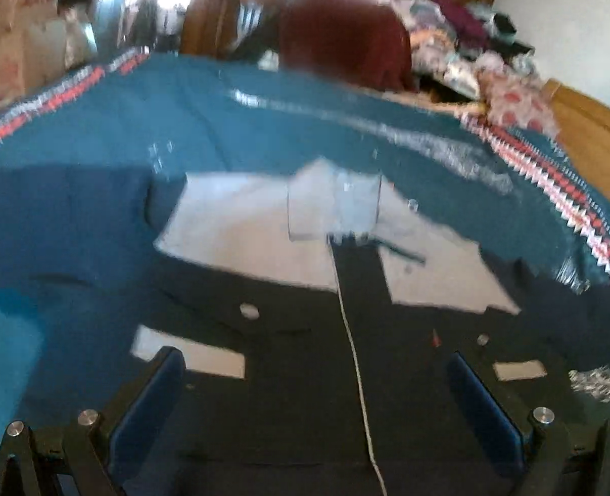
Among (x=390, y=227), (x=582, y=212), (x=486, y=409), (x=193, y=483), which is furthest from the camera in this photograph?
(x=582, y=212)

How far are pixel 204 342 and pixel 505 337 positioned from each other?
0.287m

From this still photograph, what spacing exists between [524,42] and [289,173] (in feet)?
6.136

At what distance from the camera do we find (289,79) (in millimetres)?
866

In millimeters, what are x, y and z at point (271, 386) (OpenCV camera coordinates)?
(-22, 86, 181)

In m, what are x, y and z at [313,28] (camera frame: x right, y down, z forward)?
(0.025, -1.023, 1.194)

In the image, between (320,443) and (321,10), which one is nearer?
(320,443)

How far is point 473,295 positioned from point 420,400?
16.7cm

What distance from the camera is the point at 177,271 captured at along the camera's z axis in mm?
236

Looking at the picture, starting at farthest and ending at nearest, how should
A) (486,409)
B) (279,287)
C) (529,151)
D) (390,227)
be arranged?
(529,151)
(390,227)
(279,287)
(486,409)

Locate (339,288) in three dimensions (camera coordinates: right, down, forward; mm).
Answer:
(30, 36, 271)

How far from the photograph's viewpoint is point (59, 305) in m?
0.162

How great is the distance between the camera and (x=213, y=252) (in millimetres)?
266

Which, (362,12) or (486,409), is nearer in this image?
(486,409)

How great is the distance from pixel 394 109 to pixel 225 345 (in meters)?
0.951

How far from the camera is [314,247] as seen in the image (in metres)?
0.308

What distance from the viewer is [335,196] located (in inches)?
14.96

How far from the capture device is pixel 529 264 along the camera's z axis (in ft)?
1.359

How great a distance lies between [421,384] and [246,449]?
0.137m

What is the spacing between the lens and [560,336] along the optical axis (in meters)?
0.294

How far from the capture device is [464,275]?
0.337 m

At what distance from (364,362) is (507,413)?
0.532 feet

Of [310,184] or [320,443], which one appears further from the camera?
[310,184]
